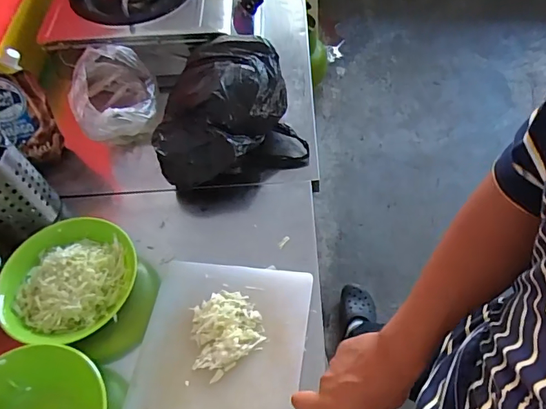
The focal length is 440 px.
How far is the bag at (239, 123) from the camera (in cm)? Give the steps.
Opposite edges: (197, 46), (239, 172)
Real size ≈ 21.5 cm
Size in pixels = √((239 - 197)² + (172 - 46)²) = 133 px
Depth = focal length · real size / size in pixels = 440 · 21.5 / 133 = 71.1 cm
